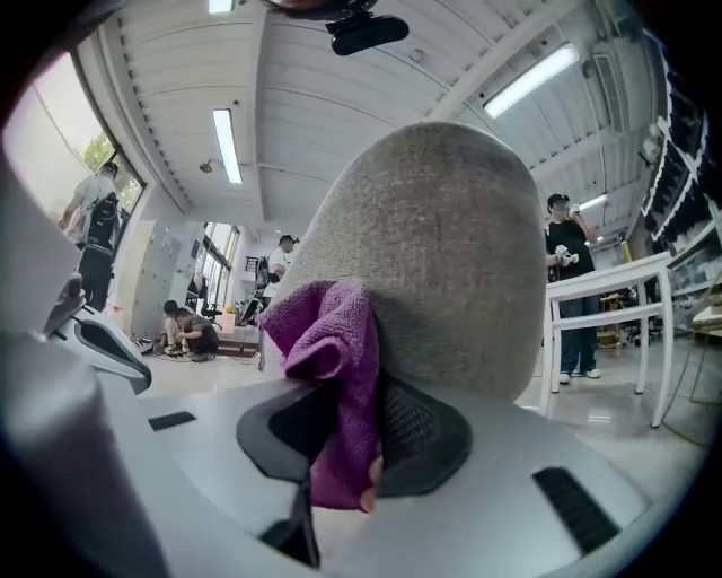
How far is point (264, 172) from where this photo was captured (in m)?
2.357

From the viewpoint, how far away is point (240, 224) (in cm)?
330.9

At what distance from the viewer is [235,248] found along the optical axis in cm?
587.9

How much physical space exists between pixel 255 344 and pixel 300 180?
3.029 m

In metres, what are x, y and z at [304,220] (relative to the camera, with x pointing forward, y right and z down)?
(3.887, -1.388, -1.605)

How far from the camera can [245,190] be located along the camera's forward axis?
268.1cm

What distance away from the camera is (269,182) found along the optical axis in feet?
8.528

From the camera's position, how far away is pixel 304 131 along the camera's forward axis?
174.0 cm

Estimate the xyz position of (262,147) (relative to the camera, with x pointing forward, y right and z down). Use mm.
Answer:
(1879, -1453, -2052)

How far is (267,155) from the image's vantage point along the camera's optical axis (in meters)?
2.038

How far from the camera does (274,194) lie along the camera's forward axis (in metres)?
2.923

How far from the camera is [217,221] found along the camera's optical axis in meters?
3.110

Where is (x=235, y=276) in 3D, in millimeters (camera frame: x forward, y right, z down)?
(5792, -4936, -405)
